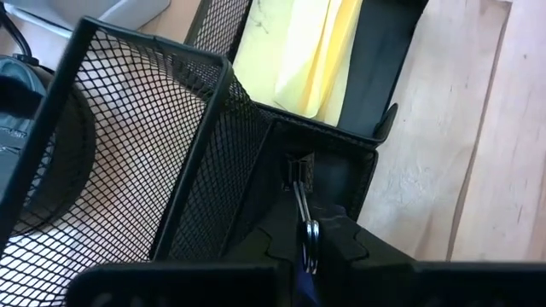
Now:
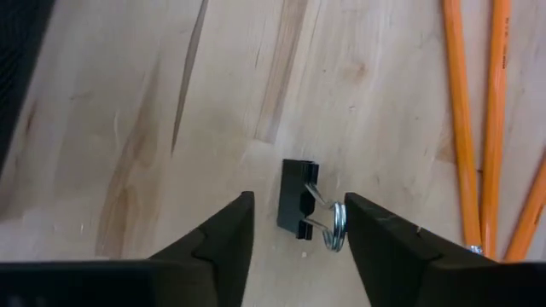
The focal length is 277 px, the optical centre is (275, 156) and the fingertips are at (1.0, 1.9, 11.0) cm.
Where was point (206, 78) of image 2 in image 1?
[472, 232]
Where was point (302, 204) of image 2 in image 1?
out of view
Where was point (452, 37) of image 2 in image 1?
out of view
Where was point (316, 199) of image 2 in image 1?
out of view
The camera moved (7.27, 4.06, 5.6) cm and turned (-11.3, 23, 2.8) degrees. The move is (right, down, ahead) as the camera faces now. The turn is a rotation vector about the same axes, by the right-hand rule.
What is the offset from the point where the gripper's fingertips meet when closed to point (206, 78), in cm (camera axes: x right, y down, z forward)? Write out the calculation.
Same point in image 1: (472, 232)
Lens distortion: small
With the camera's turn undone = (472, 232) rotated by (11.3, -23, -2.8) degrees = (334, 162)
Disparity in x = 334 - 206 = 128 px
Pixels from centre = 334 - 275 = 59 px
Depth = (focal length * move right - pixels from centre * move ahead) / disparity = (277 * 7.27 - 59 * 5.6) / 128 = (2013.79 - 330.4) / 128 = 1683.39 / 128 = 13.2 cm
Right of the camera = (x - centre x) * depth / focal length = (206 - 275) * 13.2 / 277 = -3.3 cm
Down from the camera = (y - centre y) * depth / focal length = (78 - 156) * 13.2 / 277 = -3.7 cm
Offset = (right, down, depth) - fingertips = (-3.3, -3.7, 13.2) - (1.0, 1.9, 11.0) = (-4.3, -5.6, 2.2) cm
Between the fingers? no
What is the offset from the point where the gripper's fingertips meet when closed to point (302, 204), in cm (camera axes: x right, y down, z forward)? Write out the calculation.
Same point in image 1: out of view, so can't triangulate
Depth by eye ≈ 11.9 cm
Right of the camera = (x - centre x) * depth / focal length = (302 - 275) * 11.9 / 277 = 1.2 cm
Down from the camera = (y - centre y) * depth / focal length = (204 - 156) * 11.9 / 277 = 2.1 cm
Offset = (right, down, depth) - fingertips = (1.2, 2.1, 11.9) - (1.0, 1.9, 11.0) = (0.2, 0.2, 0.9) cm
Between the fingers? maybe
